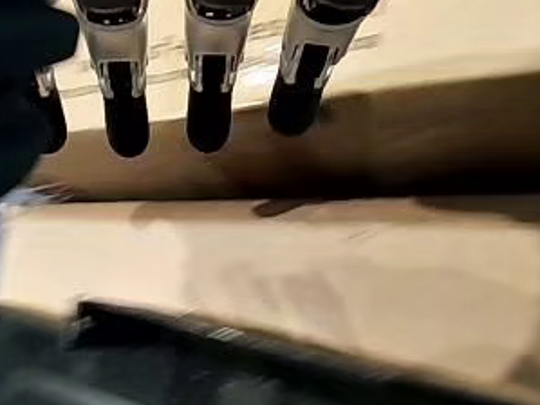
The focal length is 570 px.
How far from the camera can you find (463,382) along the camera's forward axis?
0.592 feet

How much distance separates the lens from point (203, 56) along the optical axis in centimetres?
15.8

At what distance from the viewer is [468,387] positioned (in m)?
0.179

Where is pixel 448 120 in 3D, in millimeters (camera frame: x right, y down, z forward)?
(53, -25, 187)

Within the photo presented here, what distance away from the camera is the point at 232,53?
0.516 ft

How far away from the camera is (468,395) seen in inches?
7.04

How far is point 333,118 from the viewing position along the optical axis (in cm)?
19.6

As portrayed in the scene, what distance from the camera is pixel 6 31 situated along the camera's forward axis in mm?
53

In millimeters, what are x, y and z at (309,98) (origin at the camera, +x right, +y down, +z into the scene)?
(10, -28, 163)

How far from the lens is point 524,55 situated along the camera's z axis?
16.0cm

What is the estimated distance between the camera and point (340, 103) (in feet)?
0.614

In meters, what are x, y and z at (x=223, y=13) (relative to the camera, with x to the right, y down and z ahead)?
(-0.012, -0.045, 0.141)
